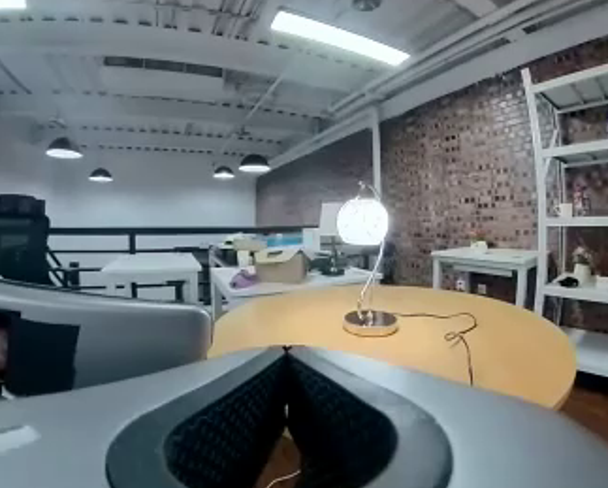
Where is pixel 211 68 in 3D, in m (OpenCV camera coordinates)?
(-1.041, -1.980, 2.748)

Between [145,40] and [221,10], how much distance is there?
82.1 centimetres

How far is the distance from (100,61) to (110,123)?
1.861 meters

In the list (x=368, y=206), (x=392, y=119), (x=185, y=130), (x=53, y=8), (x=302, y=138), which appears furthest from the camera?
(x=302, y=138)

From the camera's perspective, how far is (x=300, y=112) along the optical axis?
434.4 centimetres

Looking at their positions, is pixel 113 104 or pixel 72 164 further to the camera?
pixel 72 164

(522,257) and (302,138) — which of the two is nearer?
(522,257)

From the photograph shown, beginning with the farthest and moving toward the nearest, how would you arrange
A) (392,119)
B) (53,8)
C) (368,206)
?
1. (392,119)
2. (53,8)
3. (368,206)

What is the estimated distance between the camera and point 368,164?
3.906m

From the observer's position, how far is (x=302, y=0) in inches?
77.25

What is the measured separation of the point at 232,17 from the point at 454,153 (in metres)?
2.586

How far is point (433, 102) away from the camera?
2.804m

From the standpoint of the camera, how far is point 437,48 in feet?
6.745

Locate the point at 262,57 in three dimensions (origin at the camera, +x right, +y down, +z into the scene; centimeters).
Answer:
(-43.4, -202.0, 266.2)

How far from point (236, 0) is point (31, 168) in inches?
191.38

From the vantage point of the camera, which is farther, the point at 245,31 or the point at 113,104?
the point at 113,104

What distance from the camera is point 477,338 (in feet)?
2.222

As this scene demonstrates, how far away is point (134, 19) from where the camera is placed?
6.417ft

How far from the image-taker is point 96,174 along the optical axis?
4.285 metres

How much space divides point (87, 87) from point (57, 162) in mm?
1825

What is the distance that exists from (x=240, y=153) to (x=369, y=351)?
17.225ft

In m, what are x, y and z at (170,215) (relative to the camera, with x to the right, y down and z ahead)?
(-2.498, -0.493, 4.948)

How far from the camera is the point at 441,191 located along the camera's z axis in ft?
9.407
